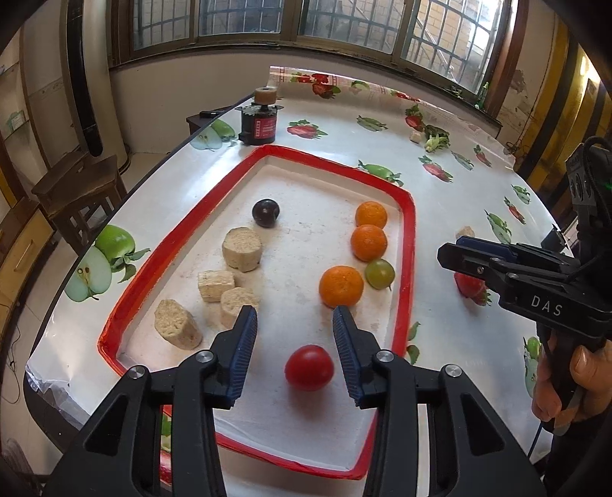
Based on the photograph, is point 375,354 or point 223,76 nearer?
point 375,354

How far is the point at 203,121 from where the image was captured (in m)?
1.01

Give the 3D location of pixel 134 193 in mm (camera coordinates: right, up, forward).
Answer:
(-182, 65, 220)

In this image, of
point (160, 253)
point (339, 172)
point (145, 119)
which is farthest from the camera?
point (145, 119)

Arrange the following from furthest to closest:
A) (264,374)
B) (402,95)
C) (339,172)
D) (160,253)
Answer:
1. (402,95)
2. (339,172)
3. (160,253)
4. (264,374)

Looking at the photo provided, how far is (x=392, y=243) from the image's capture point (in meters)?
0.25

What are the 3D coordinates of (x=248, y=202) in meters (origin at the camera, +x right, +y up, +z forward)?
(-0.051, 0.055, 0.258)

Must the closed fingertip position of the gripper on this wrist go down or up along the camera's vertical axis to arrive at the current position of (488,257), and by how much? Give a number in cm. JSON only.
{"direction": "up", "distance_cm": 3.1}

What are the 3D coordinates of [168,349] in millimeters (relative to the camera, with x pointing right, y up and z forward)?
(-96, -75, 151)

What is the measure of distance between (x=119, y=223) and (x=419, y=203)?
0.38 meters

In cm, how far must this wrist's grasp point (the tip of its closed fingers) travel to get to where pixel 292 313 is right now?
5.7

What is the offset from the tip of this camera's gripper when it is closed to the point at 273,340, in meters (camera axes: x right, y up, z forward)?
(-0.015, -0.033, 0.039)

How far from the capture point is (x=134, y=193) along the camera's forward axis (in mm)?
220

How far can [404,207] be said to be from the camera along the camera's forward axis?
10.58 inches

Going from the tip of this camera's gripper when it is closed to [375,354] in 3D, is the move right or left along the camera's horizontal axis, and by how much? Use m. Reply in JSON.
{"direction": "right", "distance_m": 0.030}

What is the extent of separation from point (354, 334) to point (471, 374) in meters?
0.19

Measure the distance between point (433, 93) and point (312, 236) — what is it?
1.38 metres

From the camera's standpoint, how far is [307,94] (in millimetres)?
521

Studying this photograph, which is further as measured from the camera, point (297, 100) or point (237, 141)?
point (297, 100)

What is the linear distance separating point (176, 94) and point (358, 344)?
5.875 ft

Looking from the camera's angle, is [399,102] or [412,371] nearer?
[412,371]

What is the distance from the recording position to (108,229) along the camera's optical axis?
18.7cm

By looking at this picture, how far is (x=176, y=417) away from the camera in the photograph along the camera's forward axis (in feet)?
0.16

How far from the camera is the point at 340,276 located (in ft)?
0.58

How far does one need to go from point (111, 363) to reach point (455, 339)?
295mm

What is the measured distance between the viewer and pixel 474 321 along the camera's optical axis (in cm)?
19.6

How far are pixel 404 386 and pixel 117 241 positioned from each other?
0.839 feet
